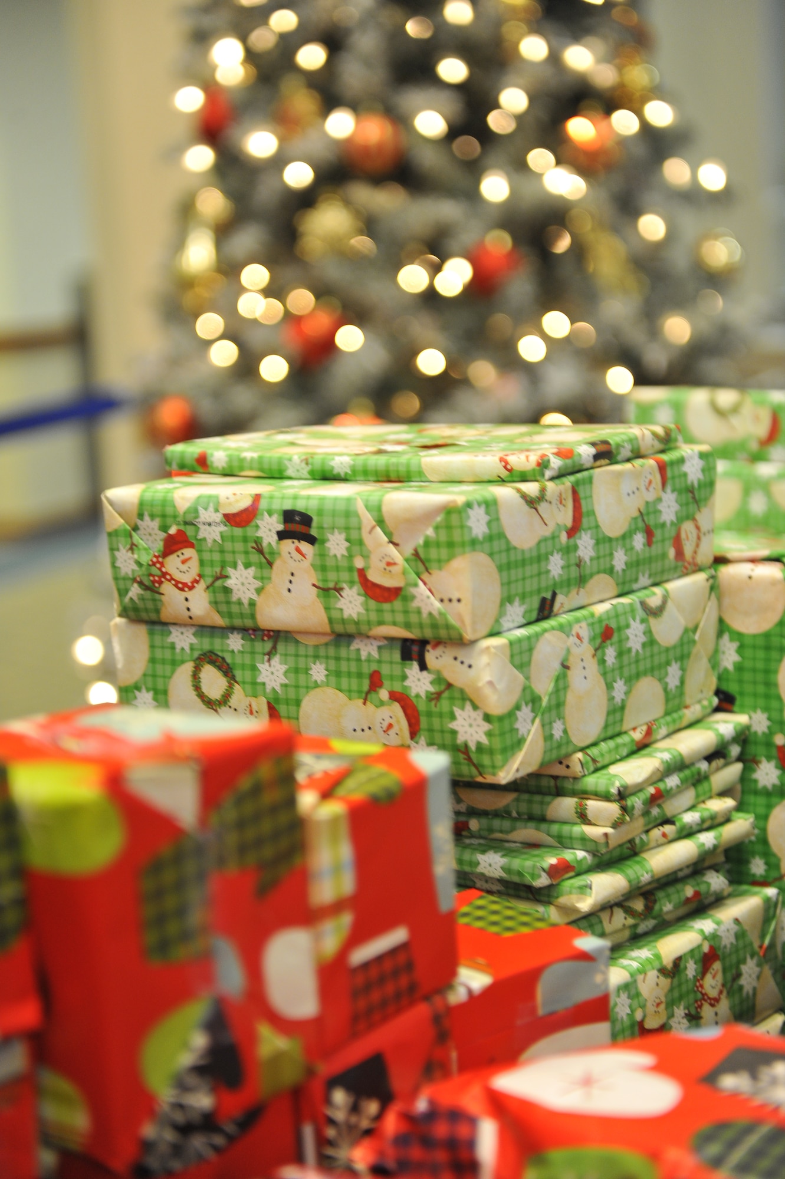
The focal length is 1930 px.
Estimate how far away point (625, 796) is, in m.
1.229
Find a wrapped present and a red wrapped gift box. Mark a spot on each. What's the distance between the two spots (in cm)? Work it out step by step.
Wrapped present: at (406, 543), depth ≈ 115.4 cm
Red wrapped gift box: at (376, 878), depth ≈ 103.0 cm
Difference in the image plane ≈ 18.2 cm
Depth difference = 115.4 − 103.0 = 12.4 cm
Distance = √(difference in the image plane² + depth difference²) = √(18.2² + 12.4²) = 22.0 cm
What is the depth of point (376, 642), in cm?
119.6
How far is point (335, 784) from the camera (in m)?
1.032
